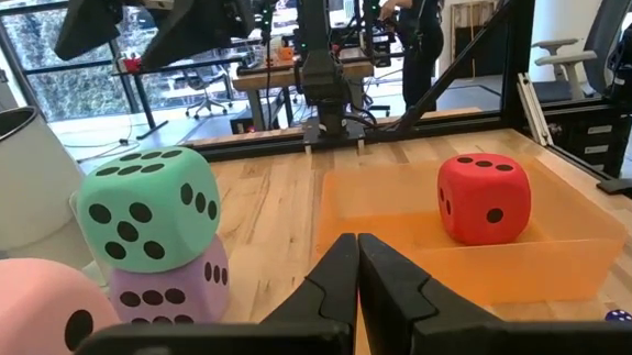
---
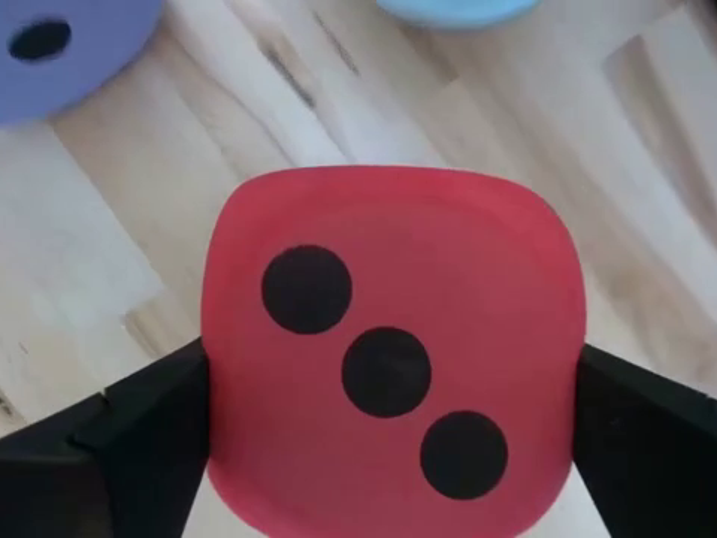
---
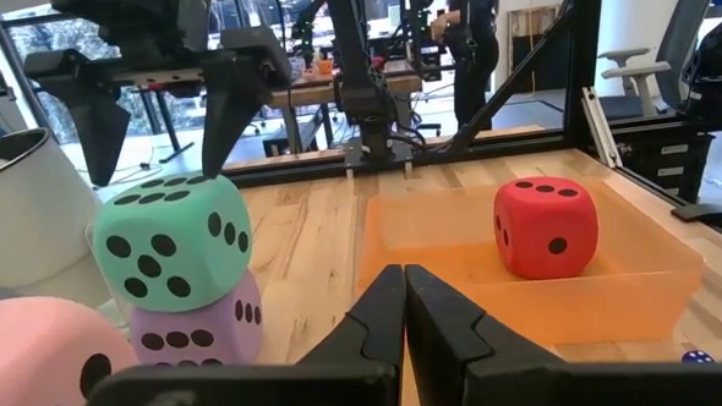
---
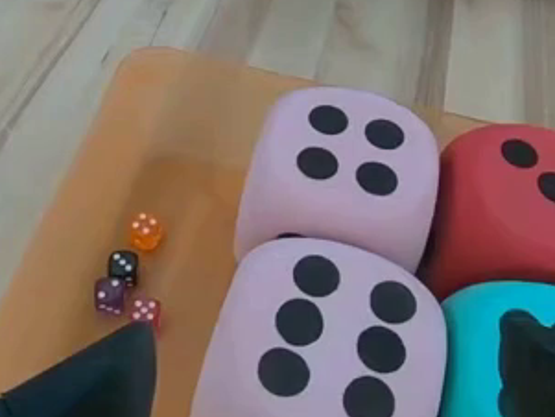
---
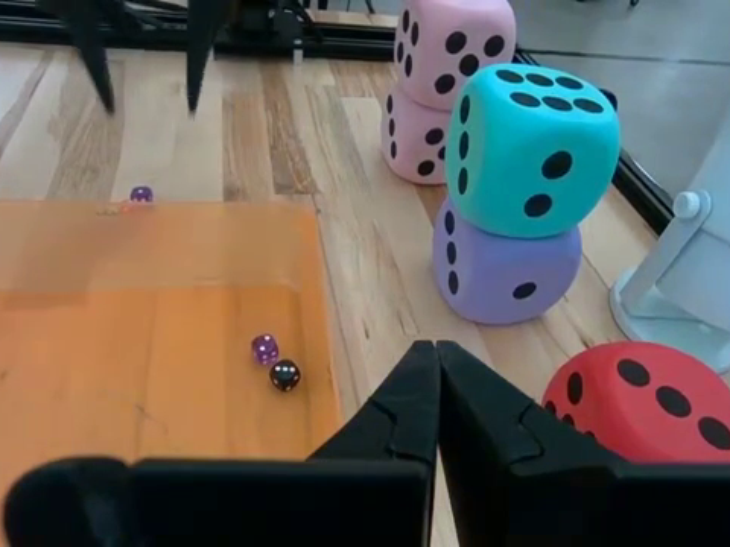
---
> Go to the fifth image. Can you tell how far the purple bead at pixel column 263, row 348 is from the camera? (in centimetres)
Approximately 31.3 centimetres
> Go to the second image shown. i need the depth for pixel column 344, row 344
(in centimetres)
Approximately 9.1 centimetres
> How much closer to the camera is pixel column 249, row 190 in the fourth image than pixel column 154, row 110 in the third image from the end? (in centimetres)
430.8 centimetres
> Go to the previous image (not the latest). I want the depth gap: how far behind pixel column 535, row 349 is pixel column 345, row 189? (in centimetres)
Approximately 14.9 centimetres
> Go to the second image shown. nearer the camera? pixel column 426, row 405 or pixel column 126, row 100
Pixel column 426, row 405
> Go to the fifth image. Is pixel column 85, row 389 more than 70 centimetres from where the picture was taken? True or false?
False
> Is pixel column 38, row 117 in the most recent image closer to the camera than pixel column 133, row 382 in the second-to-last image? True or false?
False
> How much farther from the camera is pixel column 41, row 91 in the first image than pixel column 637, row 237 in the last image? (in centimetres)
408.7 centimetres
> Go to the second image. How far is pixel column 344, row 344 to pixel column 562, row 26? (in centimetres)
Approximately 16.2 centimetres
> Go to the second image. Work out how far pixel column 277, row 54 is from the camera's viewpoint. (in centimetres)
Approximately 17.6 centimetres
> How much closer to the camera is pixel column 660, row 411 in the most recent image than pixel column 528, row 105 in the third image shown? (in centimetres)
362.2 centimetres
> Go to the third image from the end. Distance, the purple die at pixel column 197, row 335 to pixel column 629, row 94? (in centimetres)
Approximately 242.2 centimetres
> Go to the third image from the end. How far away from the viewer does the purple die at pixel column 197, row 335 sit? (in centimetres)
Approximately 29.9 centimetres
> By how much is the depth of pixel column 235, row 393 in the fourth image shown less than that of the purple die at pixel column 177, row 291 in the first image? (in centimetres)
10.5 centimetres
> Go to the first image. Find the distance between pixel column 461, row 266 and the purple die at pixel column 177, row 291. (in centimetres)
Approximately 23.6 centimetres
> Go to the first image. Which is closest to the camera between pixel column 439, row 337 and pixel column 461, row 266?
Pixel column 439, row 337
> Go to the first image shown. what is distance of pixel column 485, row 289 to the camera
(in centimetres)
Approximately 30.1 centimetres
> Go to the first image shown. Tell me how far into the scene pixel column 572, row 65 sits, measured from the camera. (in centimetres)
Approximately 172.5 centimetres
